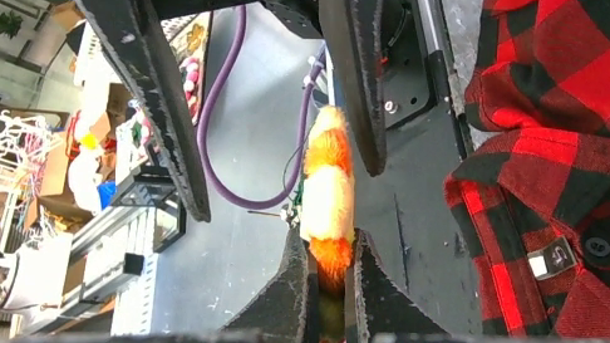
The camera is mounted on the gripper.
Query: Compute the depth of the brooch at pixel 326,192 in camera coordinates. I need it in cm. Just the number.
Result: 12.6
